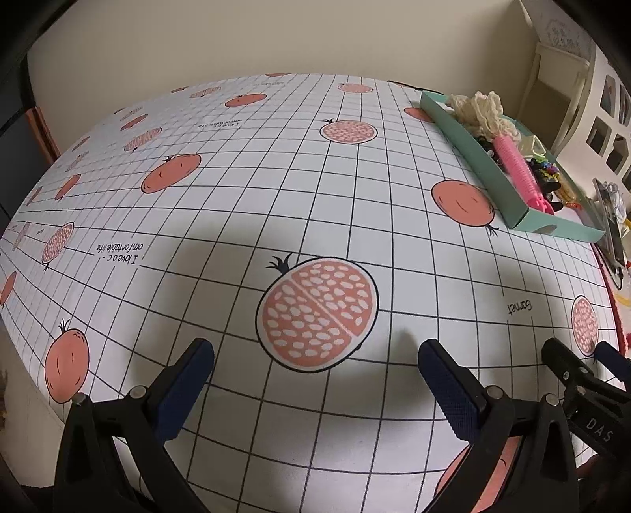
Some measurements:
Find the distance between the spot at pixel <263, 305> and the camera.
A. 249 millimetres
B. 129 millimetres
B
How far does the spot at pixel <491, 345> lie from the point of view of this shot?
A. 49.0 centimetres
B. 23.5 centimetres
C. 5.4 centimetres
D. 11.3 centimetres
D
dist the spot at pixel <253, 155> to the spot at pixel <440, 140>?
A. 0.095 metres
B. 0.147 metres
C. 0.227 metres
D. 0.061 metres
C
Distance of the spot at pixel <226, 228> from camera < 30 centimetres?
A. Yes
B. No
A
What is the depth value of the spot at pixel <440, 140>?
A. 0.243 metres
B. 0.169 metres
A
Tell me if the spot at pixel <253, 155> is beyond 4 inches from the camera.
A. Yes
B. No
A
